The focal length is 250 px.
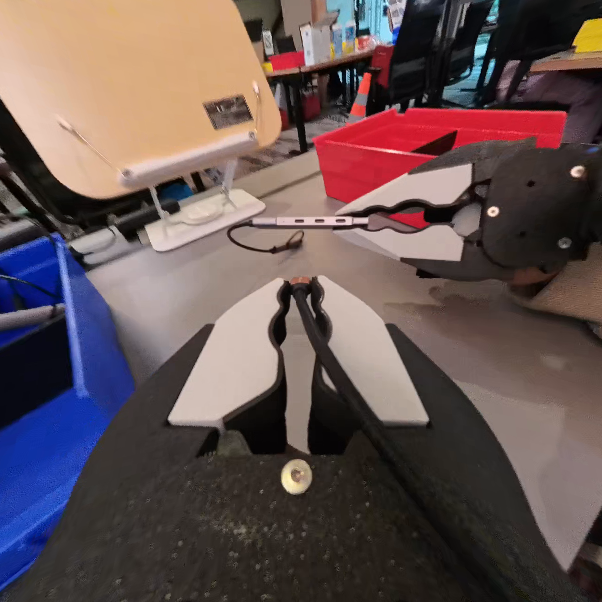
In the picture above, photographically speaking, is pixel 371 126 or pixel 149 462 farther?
pixel 371 126

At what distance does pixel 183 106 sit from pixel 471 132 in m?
0.459

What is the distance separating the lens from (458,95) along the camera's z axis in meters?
3.770

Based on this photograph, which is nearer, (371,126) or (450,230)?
(450,230)

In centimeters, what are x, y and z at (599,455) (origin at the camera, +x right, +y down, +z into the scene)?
(19.1, 9.9, 16.2)

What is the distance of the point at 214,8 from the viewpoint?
37.8cm

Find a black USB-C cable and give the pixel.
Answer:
[329, 355]

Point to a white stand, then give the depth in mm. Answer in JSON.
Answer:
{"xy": [194, 161], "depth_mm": 371}

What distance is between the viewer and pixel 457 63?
2717mm

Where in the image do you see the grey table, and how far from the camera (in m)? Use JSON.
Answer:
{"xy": [456, 358], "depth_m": 0.223}

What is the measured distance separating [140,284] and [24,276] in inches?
4.66

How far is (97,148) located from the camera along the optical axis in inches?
13.16

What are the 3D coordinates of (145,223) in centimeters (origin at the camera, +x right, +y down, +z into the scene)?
(-32.5, -16.2, 52.7)

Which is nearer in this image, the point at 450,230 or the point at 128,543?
the point at 128,543

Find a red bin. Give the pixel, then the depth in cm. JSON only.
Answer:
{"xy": [364, 169], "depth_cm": 38.9}

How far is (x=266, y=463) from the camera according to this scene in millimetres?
51

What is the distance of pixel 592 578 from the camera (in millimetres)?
137

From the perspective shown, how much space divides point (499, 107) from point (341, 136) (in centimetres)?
178.7

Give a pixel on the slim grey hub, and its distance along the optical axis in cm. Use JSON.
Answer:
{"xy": [309, 221], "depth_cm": 21.7}

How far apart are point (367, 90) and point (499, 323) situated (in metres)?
2.122

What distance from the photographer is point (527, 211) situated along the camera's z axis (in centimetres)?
15.6

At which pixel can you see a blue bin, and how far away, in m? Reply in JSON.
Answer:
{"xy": [48, 423], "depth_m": 0.233}

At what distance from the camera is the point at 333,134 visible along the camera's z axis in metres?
0.457
